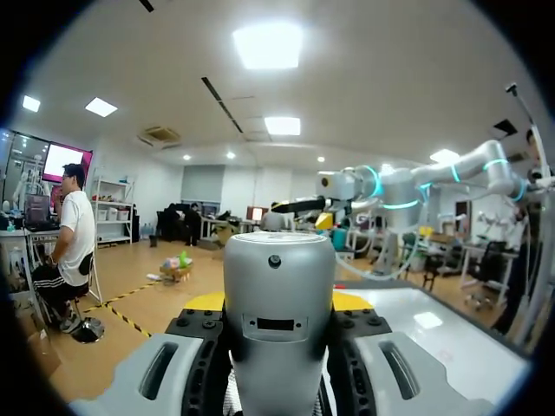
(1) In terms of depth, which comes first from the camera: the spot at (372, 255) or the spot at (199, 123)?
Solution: The spot at (199, 123)
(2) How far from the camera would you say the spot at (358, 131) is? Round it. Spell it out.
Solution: Two hundred eighty-nine centimetres
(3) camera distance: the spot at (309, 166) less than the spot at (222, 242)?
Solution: No
